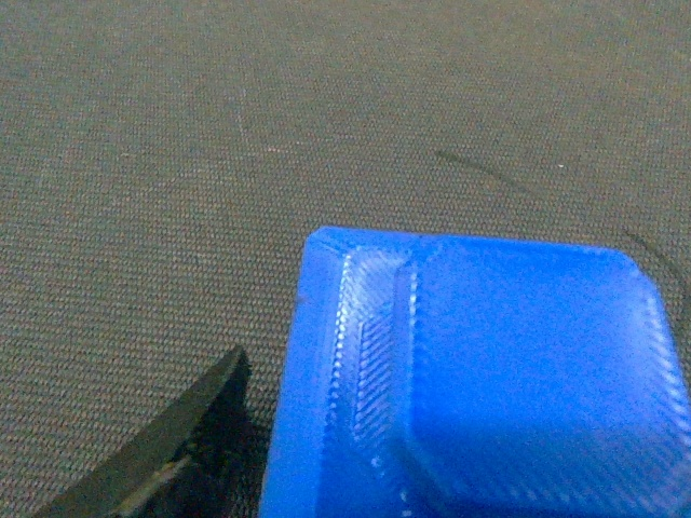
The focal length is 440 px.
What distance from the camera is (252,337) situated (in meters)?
0.12

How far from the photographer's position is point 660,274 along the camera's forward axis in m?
0.13

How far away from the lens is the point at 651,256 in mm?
135

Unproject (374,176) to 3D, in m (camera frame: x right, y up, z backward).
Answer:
(0.006, 0.031, -0.144)

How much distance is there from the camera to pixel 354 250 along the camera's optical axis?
0.07 m

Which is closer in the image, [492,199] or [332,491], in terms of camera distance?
[332,491]

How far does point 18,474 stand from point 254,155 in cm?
10.8

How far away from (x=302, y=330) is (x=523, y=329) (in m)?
0.03

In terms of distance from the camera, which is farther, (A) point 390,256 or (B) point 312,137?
(B) point 312,137

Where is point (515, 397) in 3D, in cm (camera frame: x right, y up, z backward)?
(2.0, -1.6, -5.6)

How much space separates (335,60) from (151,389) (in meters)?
0.14

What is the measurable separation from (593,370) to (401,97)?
5.26 inches

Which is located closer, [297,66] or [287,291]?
[287,291]

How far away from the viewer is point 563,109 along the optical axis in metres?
0.16

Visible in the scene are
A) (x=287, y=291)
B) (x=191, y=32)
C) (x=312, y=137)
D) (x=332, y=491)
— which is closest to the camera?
(x=332, y=491)

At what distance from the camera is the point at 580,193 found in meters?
0.14

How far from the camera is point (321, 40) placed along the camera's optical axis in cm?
18.4

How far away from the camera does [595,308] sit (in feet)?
0.20

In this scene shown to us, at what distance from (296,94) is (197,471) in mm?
138

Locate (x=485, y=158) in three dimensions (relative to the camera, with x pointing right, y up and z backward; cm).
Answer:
(4.4, 3.8, -14.9)

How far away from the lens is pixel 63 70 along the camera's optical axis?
172 millimetres

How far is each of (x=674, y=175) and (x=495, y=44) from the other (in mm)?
89

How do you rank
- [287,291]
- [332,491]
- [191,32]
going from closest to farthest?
[332,491] < [287,291] < [191,32]
